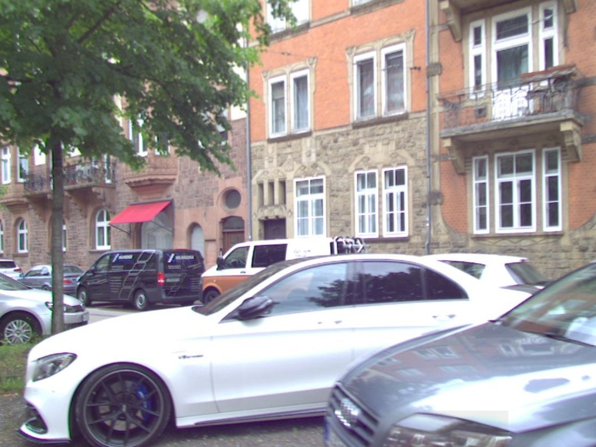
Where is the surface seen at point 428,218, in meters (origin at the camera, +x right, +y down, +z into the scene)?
(3.68, -0.11, 15.95)

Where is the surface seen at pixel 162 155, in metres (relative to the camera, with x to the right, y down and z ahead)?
(-2.24, -1.09, 9.53)

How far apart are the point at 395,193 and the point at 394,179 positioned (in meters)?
3.12

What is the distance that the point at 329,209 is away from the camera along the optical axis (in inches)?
722

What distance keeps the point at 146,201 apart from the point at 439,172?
13.6 meters

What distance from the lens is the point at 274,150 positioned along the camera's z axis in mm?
19889

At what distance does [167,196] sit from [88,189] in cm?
439

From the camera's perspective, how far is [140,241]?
25.3 metres

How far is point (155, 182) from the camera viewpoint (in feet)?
76.6

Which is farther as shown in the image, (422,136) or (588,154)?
(422,136)

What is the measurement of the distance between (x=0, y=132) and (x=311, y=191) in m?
12.9

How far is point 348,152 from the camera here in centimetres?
1793

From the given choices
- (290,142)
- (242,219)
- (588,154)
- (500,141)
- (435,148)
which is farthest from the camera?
(242,219)

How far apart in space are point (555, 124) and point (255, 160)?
34.3ft

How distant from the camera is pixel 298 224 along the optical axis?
19.3m

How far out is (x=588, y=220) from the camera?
13.3m

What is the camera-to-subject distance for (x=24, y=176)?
3155 centimetres

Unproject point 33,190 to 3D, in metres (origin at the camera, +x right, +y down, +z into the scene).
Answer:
(-14.21, -1.71, 30.91)

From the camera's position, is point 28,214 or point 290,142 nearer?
point 290,142

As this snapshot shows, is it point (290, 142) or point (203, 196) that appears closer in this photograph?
point (290, 142)

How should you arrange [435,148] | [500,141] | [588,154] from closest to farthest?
[588,154], [500,141], [435,148]

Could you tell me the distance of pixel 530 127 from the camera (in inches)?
527

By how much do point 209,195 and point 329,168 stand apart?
5768 mm
